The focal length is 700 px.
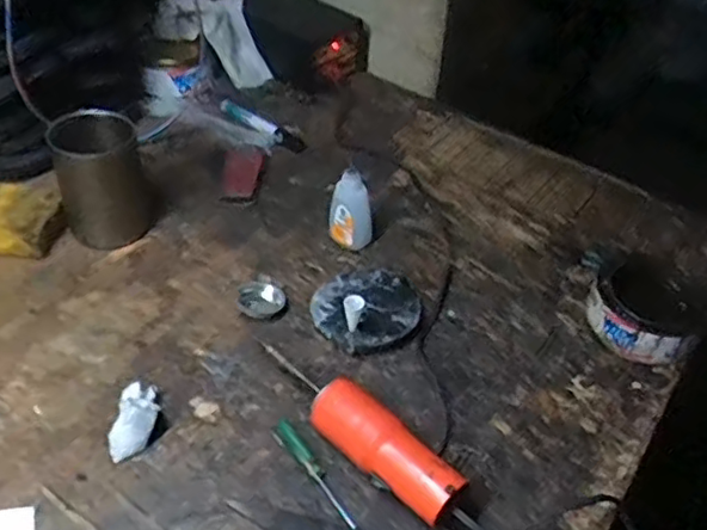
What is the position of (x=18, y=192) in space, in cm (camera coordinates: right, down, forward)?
(-32.0, -6.9, 69.5)

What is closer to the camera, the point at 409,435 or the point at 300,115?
the point at 409,435

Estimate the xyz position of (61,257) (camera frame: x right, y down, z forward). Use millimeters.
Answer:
(-278, -7, 691)

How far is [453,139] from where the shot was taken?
0.90 meters

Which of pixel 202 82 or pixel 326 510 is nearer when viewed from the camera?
pixel 326 510

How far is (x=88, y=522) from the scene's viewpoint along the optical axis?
499 millimetres

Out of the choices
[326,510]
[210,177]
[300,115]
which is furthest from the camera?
[300,115]

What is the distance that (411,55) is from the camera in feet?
3.19

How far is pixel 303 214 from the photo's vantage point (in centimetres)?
76.2

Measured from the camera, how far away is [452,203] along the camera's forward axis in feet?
2.59

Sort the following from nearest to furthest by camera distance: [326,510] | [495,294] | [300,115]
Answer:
1. [326,510]
2. [495,294]
3. [300,115]

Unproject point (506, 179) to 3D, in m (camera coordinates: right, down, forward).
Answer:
(0.181, -0.101, 0.822)

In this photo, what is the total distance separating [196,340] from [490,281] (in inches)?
11.24

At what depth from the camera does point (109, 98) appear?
87.2 cm

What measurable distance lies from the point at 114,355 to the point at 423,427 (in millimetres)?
266

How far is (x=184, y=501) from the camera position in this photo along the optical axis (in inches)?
20.24

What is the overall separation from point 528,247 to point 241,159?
341 millimetres

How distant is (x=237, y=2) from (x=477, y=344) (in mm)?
613

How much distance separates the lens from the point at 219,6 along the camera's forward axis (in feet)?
3.17

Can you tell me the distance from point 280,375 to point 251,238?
0.19 meters

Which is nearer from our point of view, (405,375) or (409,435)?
(409,435)

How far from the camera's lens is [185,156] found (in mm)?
829

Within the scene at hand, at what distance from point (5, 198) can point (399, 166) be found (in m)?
0.41
